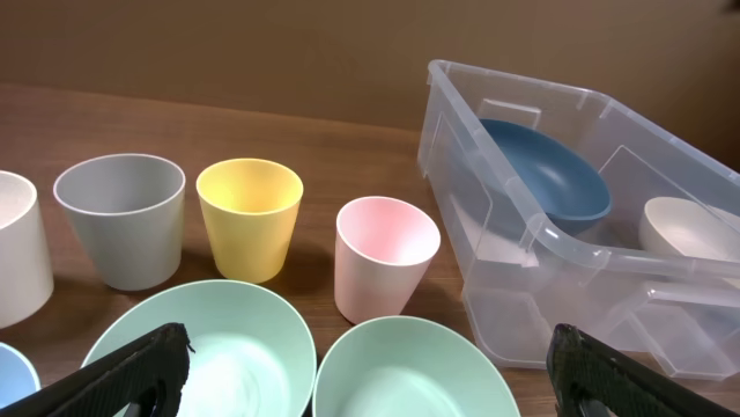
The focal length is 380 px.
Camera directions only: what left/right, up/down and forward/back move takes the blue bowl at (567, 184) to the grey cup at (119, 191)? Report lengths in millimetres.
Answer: left 438 millimeters / down 17 millimeters / back 179 millimeters
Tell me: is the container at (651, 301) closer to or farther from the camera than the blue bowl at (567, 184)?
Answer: closer
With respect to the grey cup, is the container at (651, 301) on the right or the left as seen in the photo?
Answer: right
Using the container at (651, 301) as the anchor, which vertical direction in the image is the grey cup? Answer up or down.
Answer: up
